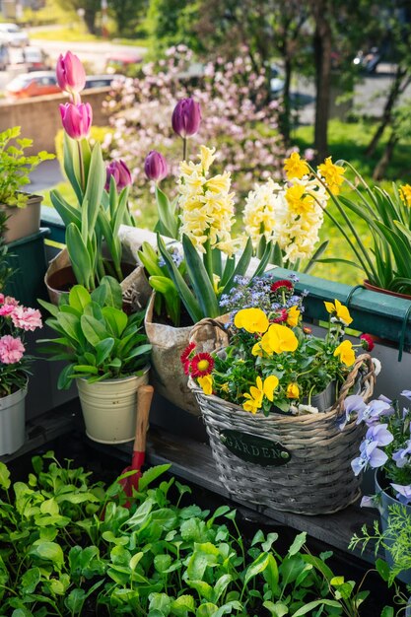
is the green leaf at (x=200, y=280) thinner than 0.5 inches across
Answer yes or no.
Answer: no
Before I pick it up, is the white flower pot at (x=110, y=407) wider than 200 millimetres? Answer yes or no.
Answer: no
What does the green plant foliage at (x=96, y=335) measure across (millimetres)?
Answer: 205 millimetres
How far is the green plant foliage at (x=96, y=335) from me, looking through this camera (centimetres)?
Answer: 192.0 centimetres
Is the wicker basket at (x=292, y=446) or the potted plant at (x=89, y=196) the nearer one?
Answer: the wicker basket
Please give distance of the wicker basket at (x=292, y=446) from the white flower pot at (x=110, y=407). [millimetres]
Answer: 421 millimetres
